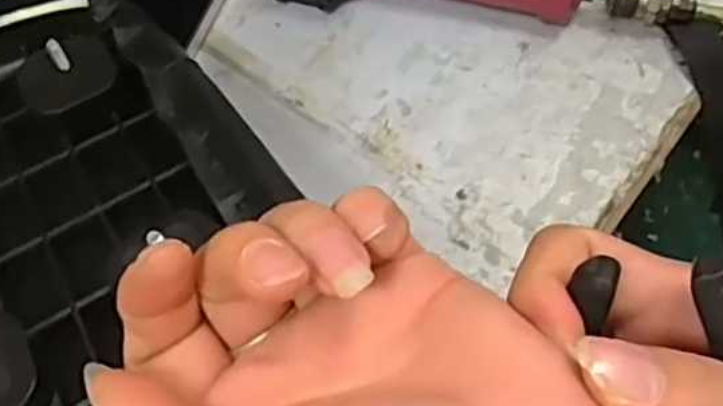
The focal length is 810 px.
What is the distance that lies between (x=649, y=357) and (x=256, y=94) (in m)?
0.328

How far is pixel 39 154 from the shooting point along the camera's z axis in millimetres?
388

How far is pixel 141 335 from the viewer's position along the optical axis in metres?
0.228

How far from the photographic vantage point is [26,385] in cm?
30.2

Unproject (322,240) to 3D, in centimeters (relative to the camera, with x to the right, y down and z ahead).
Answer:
(-1.0, 0.9, 21.3)

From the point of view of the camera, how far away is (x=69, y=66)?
403mm

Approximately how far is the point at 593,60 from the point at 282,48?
0.190 metres

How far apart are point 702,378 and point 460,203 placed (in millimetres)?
253

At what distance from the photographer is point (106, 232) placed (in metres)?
0.355

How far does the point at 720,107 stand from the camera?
46.1cm

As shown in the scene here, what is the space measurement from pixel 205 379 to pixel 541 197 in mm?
259

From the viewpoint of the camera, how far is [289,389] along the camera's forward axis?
219 mm

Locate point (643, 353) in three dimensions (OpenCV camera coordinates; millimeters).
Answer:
(69, 36, 199)

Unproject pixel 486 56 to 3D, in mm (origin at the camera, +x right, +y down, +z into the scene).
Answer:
(76, -89, 484)

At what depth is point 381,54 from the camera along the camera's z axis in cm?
48.9

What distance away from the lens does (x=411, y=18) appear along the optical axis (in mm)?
499

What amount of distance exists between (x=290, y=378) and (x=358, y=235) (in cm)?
4.2
